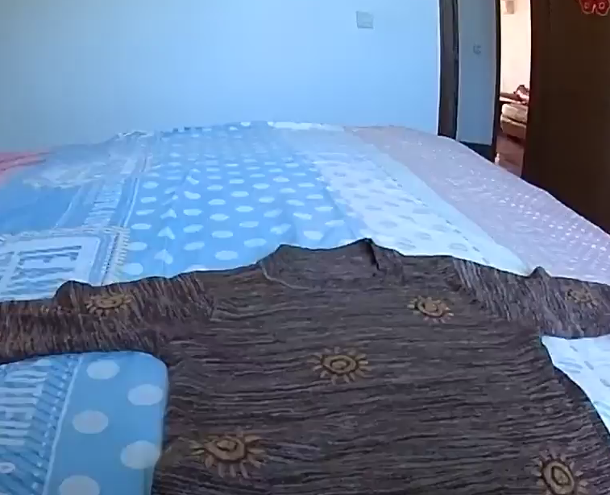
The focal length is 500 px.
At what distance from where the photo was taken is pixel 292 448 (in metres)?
0.343

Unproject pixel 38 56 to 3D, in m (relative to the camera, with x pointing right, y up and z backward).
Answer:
(-1.229, 1.032, -2.088)

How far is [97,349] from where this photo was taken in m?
0.446

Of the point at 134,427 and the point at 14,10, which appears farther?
the point at 14,10

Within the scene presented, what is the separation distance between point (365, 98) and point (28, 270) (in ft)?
7.287

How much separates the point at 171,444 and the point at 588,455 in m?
0.360

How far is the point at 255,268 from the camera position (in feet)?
2.048

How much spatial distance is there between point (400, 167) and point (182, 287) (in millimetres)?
741

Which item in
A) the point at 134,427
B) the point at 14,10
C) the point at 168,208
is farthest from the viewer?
the point at 14,10

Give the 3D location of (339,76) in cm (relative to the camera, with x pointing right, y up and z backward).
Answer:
(21.7, 89.6, -247.5)

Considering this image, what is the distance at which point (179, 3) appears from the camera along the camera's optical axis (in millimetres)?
2175

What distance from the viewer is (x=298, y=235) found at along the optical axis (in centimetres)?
73.1

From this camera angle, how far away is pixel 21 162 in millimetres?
1274

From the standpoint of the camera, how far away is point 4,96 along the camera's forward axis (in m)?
2.108

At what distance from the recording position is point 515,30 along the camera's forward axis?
4.256 metres

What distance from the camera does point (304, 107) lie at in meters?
2.494

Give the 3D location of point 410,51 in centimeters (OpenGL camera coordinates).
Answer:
(61.4, 107.2, -249.8)

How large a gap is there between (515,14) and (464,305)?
4789 mm

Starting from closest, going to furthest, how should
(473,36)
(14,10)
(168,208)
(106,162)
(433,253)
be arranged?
(433,253)
(168,208)
(106,162)
(14,10)
(473,36)

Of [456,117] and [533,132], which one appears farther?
[456,117]

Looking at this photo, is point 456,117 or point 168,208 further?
point 456,117

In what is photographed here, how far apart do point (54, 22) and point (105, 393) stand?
232.2cm

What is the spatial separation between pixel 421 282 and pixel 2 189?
37.15 inches
